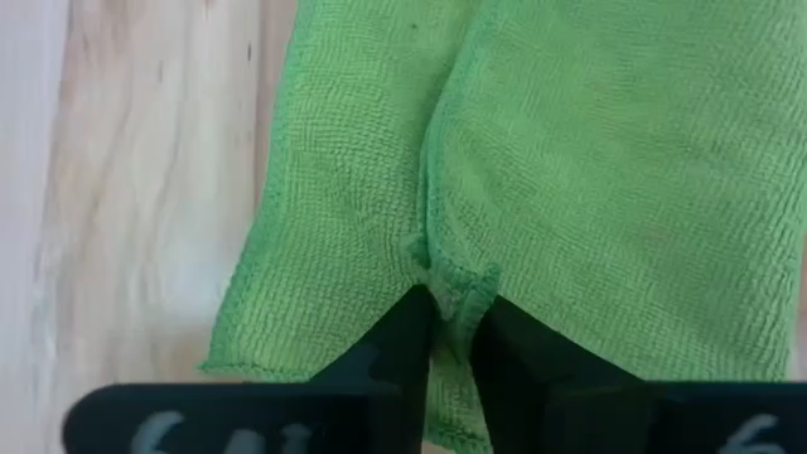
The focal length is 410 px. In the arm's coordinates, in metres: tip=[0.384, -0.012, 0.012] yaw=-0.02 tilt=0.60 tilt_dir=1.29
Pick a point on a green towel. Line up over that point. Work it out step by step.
Green towel: pixel (539, 150)
Spot straight below the gripper: (444, 302)
Gap right in the image ≈ 0.028 m
Gap up in the image ≈ 0.045 m
Image right, in the arm's axes = (cos(yaw), sin(yaw)) = (cos(-0.02), sin(-0.02)) = (1.000, -0.020)
Image up, in the arm's axes = (-sin(yaw), cos(yaw)) = (0.020, 1.000)
Move = gap right · image right + gap up · image up = 0.028 · (1.000, -0.020) + 0.045 · (0.020, 1.000) = (0.029, 0.044) m
New position = tip + move = (0.384, -0.012) + (0.029, 0.044) = (0.413, 0.032) m
Length of the move = √(0.029² + 0.044²) = 0.053 m
Lined up already (within 0.02 m)? 0.053 ≥ 0.02, so no
